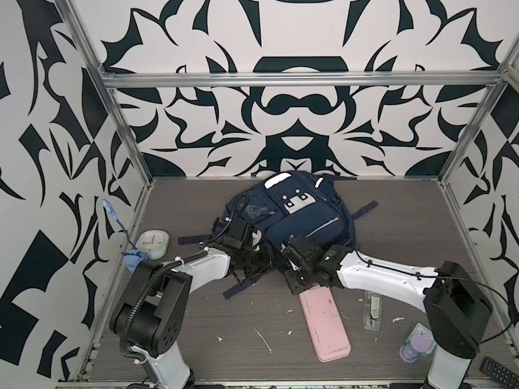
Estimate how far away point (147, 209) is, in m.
1.192
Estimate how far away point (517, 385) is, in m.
0.769
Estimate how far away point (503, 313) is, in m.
0.957
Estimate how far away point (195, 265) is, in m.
0.578
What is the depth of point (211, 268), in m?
0.632
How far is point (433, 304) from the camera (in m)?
0.465
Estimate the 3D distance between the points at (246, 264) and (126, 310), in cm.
35.9
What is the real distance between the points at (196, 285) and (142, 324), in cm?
12.9
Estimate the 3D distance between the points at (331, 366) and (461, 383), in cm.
29.6
